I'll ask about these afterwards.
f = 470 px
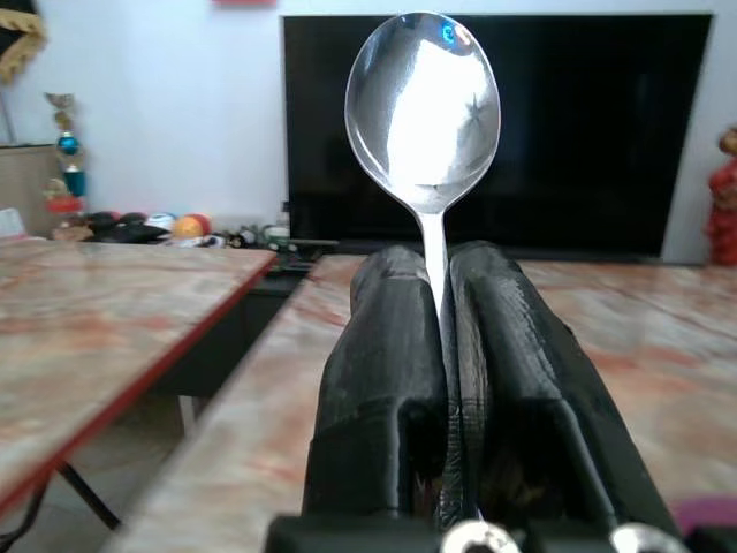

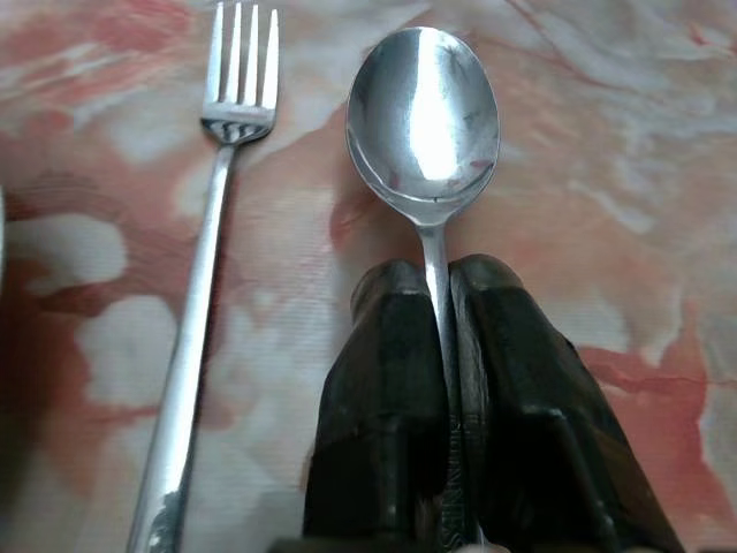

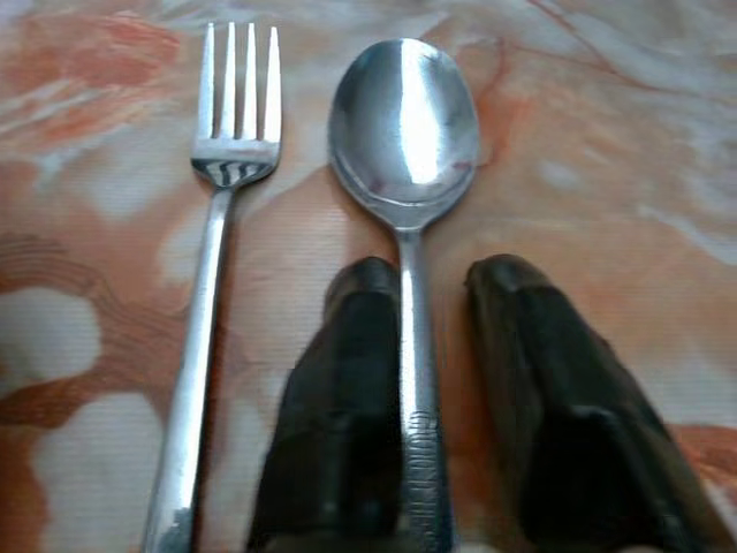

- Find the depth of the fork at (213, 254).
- 106 millimeters.
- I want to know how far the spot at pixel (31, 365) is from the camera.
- 94 millimeters.
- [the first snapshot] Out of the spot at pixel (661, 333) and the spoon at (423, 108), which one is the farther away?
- The spot at pixel (661, 333).
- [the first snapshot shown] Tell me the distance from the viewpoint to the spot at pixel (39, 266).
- 858 millimeters.
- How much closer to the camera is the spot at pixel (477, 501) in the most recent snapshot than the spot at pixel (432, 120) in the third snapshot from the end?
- 37 millimeters.
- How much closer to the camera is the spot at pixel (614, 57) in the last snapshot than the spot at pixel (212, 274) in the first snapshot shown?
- 636 millimeters.
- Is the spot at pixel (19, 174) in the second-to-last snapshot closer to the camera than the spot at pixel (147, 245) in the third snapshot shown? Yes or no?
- No.
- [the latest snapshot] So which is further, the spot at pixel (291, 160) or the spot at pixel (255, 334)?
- The spot at pixel (291, 160).
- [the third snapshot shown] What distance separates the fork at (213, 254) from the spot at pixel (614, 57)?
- 177 millimeters.
